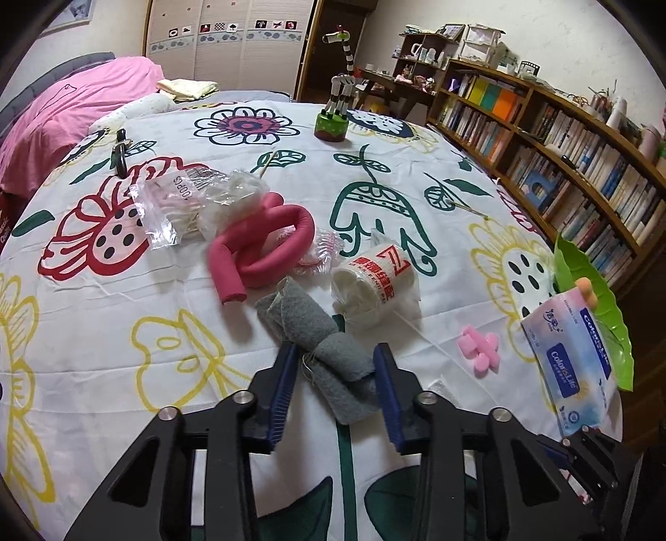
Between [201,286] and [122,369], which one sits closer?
[122,369]

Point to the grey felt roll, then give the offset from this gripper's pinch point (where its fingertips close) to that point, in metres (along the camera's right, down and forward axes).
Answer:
(321, 339), offset (-0.006, -0.007, -0.009)

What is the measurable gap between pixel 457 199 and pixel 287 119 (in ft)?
0.891

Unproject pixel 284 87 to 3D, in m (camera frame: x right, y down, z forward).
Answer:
(-0.654, -2.563, 2.611)

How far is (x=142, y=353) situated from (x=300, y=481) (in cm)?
10.7

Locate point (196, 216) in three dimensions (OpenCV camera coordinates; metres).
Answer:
(-0.090, -0.043, 0.147)

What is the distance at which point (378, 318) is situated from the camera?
13.9 cm

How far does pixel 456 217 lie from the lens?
264 mm

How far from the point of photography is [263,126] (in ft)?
0.982

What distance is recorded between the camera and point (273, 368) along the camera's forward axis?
95 millimetres

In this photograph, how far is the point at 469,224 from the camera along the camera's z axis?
0.263m

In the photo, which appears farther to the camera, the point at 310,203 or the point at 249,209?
the point at 310,203

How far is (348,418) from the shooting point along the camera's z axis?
0.113 metres

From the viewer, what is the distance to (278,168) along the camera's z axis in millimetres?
235

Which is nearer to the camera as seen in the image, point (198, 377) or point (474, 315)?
point (198, 377)

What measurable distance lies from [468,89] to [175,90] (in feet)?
7.105

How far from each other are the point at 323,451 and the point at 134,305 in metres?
0.137

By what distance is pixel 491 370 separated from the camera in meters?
0.154

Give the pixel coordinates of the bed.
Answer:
(104, 312)
